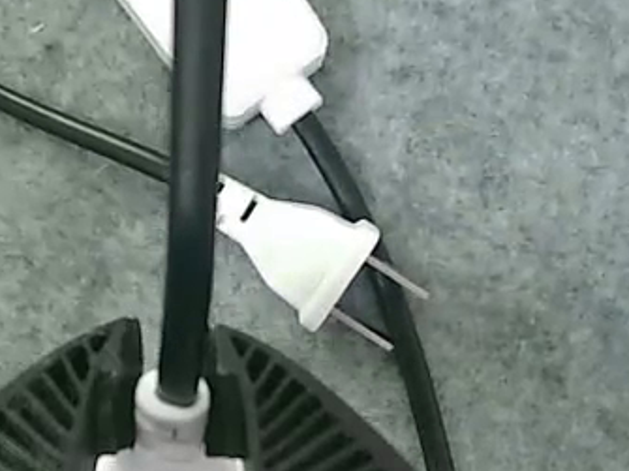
How far does the free socket at (261, 17) sit from pixel (556, 338) in mm? Tell me briefly.
The distance is about 90 mm.
closer one? pixel (404, 233) / pixel (47, 438)
Tell me briefly.
Pixel (47, 438) is nearer the lens.
Please tell me the depth of pixel (556, 338) as seen from the camera. (Unit: mm) Tell me briefly.
187 mm from the camera.
Give the depth of the free socket at (261, 17) relative to the camera. (Unit: mm) Tell me briefly.
Close to 173 mm.
More than 80 mm between the camera and pixel (451, 269)? Answer yes or no.
Yes.
